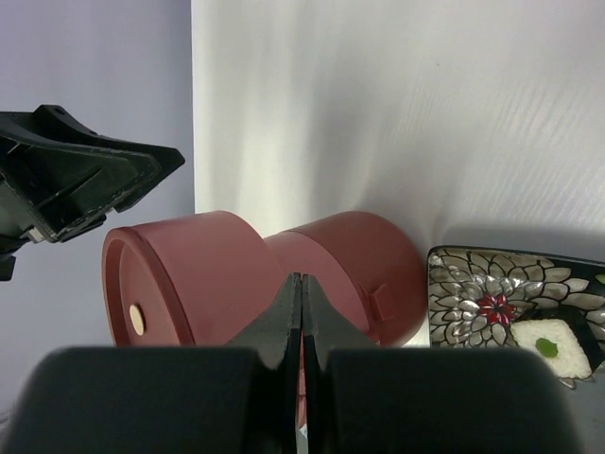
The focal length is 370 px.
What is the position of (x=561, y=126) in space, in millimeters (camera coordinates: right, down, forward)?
(160, -66, 231)

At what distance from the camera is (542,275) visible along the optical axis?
249mm

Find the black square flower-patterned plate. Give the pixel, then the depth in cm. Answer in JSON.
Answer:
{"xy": [473, 285], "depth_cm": 29.4}

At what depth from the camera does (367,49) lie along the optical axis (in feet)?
1.055

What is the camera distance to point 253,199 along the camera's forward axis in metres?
0.530

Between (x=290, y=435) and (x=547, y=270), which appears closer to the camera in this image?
(x=290, y=435)

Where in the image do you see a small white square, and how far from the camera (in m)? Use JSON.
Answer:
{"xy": [548, 347], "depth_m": 0.245}

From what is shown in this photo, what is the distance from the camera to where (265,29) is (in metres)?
0.414

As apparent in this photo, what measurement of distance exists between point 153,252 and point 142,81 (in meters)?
0.473

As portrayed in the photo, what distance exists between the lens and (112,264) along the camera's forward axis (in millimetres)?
250

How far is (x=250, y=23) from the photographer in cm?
43.1

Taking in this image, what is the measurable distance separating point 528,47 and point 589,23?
31 millimetres

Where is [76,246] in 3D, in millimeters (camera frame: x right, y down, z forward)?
(-394, 26, 629)

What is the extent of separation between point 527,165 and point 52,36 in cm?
56.1

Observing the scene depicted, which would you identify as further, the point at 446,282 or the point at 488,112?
the point at 446,282

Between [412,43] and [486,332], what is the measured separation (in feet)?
0.782

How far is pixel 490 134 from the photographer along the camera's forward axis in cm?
26.4

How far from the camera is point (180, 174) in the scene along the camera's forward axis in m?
0.686
